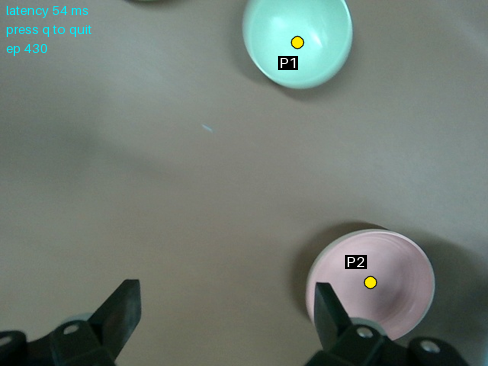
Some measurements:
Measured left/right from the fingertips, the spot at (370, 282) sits 203 millimeters to the right.
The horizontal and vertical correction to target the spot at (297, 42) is 82 millimeters to the right and 241 millimeters up.
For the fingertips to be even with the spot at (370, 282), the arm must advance 284 millimeters.
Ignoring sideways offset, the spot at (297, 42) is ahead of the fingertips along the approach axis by 270 millimeters.
